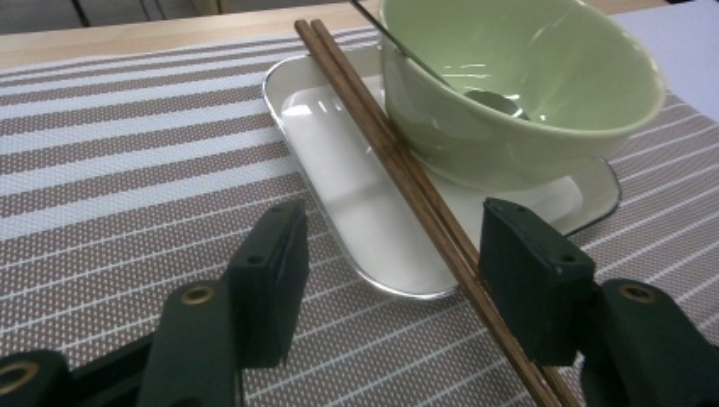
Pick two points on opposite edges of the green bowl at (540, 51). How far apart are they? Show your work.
Actual span ≈ 10.9 cm
Opposite edges: (385, 94), (663, 94)
Span in pixels = 663 - 385 = 278 px
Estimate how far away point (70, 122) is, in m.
0.176
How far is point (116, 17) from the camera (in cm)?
131.6
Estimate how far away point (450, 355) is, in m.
0.139
